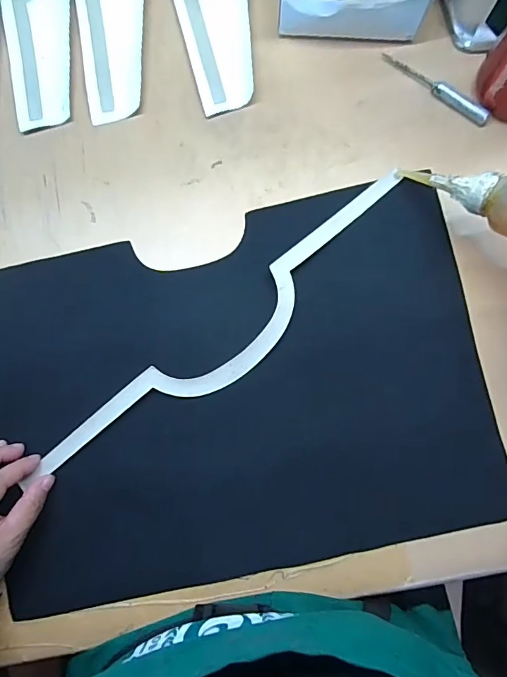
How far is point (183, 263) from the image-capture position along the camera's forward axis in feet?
1.251

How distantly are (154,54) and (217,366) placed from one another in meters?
0.316

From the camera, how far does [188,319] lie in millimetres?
371

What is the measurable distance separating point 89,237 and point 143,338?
4.42 inches

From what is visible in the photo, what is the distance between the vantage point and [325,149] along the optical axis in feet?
1.337

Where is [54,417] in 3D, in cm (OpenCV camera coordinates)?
(-17.6, 7.0, 35.2)

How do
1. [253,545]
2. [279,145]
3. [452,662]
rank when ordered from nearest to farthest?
1. [452,662]
2. [253,545]
3. [279,145]

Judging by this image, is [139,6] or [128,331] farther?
[139,6]

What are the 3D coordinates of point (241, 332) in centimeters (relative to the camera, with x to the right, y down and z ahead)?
(-1.1, -0.5, 36.5)

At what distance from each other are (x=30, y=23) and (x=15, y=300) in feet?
0.965

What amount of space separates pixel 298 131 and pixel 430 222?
0.148m

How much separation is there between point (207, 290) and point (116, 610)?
27.8 centimetres

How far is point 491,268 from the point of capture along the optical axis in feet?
1.242

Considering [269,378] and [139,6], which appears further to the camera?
[139,6]

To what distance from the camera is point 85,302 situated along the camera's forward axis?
37.6 cm

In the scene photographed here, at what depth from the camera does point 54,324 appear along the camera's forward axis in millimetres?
369

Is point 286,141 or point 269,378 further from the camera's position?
point 286,141

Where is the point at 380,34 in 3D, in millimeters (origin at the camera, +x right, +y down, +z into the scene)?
(114, -276, 409)

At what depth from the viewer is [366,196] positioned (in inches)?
15.38

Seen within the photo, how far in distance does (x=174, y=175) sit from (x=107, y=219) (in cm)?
7.5

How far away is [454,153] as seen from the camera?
16.01 inches

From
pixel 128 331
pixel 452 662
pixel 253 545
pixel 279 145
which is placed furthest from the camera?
pixel 279 145

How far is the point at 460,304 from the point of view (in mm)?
374
